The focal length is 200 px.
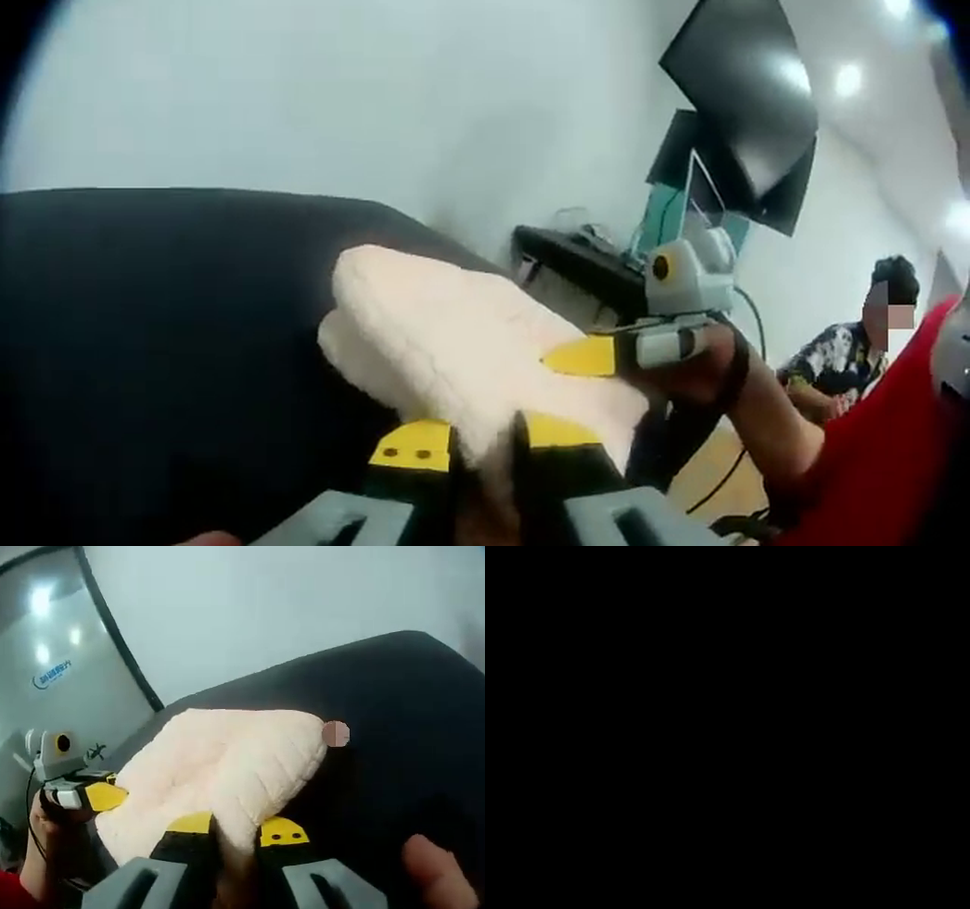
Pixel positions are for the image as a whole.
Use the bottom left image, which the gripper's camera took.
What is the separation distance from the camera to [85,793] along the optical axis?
0.149 m

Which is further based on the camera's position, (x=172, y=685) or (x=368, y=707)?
(x=172, y=685)

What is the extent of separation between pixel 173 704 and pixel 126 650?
1.528 feet

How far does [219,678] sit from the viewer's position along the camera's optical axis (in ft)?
2.586

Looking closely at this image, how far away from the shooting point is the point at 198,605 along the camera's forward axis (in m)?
0.604

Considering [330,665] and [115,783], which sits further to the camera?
[330,665]

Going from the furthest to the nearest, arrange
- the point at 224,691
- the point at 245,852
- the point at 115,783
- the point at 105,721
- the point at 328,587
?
the point at 105,721 → the point at 224,691 → the point at 328,587 → the point at 115,783 → the point at 245,852

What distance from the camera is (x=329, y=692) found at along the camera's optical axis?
0.284 metres

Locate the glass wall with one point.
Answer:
(32, 659)

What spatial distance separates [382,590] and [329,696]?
0.400m

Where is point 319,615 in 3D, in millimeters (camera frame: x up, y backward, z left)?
(319, -465, -222)

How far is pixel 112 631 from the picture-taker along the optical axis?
85.5 cm

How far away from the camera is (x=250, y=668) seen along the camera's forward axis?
0.691 meters

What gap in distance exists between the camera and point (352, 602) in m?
0.392

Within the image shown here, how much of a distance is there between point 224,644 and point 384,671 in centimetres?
56.0

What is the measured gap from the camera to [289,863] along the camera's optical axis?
6.2 cm

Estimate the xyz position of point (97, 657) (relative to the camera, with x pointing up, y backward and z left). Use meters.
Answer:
(0.384, -0.817, 0.800)

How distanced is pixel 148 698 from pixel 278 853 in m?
1.170
